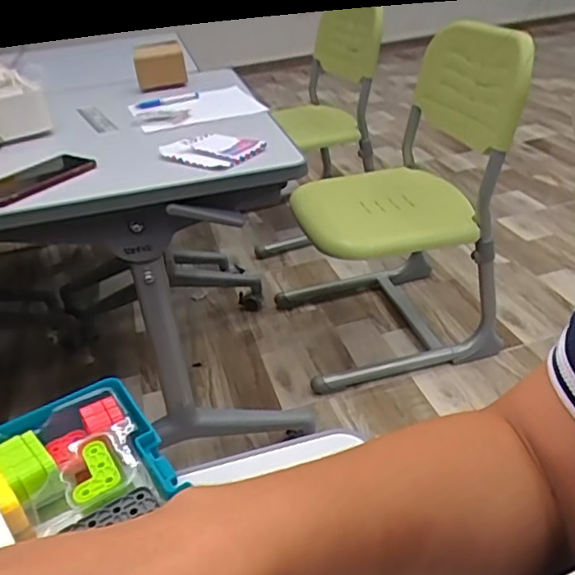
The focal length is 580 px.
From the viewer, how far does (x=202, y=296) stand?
1.589m

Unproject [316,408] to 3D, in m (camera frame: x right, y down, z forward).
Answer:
(0.060, 0.251, 1.209)

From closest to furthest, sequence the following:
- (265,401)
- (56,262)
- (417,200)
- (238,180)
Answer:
(238,180) < (417,200) < (265,401) < (56,262)

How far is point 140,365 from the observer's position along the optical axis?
1.386 meters

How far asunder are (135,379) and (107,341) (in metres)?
0.220

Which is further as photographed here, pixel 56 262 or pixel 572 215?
pixel 56 262

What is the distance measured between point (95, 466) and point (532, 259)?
1384 mm

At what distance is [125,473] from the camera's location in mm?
309

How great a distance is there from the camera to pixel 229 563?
172 mm

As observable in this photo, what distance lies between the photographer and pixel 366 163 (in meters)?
1.460

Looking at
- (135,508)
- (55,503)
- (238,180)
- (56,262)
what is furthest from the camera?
(56,262)

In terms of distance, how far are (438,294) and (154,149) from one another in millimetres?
844

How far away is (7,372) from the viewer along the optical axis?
4.382ft

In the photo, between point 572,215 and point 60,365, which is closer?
point 60,365

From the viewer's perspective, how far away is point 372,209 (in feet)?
3.810

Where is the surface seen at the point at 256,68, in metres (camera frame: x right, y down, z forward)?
(-0.103, -0.731, 1.951)

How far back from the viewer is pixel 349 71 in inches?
50.08

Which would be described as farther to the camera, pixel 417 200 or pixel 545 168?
pixel 545 168

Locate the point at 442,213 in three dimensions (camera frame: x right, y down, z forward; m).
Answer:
(0.296, -0.141, 1.118)

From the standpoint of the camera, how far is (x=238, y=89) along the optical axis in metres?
0.947

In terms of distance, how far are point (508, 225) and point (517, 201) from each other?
0.435 feet

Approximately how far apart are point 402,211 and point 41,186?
2.249 feet

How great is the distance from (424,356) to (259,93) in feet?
3.593
